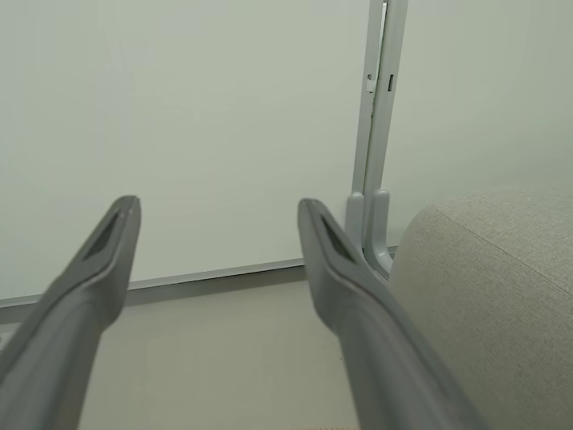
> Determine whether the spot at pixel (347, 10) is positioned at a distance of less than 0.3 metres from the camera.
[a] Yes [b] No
[b] No
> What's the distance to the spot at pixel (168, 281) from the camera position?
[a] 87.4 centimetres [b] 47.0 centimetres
[a] 87.4 centimetres
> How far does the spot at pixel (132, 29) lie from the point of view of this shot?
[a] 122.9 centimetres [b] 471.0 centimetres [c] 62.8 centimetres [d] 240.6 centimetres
[c] 62.8 centimetres
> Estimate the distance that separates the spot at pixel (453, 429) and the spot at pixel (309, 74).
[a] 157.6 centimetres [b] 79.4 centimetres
[b] 79.4 centimetres
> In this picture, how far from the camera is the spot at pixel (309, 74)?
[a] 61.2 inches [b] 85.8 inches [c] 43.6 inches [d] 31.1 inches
[d] 31.1 inches
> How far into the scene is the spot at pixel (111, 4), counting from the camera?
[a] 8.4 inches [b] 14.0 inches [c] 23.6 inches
[c] 23.6 inches
